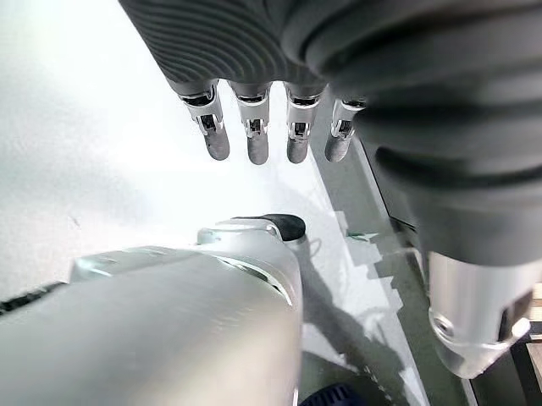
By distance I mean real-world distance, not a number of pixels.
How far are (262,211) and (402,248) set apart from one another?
369 mm

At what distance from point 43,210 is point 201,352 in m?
0.79

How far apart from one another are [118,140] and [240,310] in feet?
2.33

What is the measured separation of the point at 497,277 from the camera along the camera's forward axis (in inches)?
2.64

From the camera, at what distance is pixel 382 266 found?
0.67 m

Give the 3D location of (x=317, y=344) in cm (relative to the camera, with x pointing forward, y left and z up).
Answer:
(66.4, -10.0, -31.5)

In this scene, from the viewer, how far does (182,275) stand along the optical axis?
9.0 centimetres

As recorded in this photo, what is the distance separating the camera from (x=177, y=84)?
97 mm

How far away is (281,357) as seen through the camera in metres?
0.09

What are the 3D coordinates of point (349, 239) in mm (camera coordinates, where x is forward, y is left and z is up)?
(673, -184, -53)

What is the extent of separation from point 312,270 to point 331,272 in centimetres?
5.0

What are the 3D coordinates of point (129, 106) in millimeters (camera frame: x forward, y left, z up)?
(648, 360, 273)

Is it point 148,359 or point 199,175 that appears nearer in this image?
point 148,359

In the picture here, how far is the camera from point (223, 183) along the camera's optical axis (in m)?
0.66

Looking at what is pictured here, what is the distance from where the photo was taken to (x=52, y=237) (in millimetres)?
636

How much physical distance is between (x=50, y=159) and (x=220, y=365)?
80.1cm

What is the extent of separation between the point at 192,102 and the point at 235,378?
0.11m

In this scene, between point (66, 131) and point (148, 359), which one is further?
point (66, 131)

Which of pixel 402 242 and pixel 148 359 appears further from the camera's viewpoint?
pixel 402 242

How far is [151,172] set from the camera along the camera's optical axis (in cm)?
65.0

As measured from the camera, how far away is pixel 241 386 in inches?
2.59
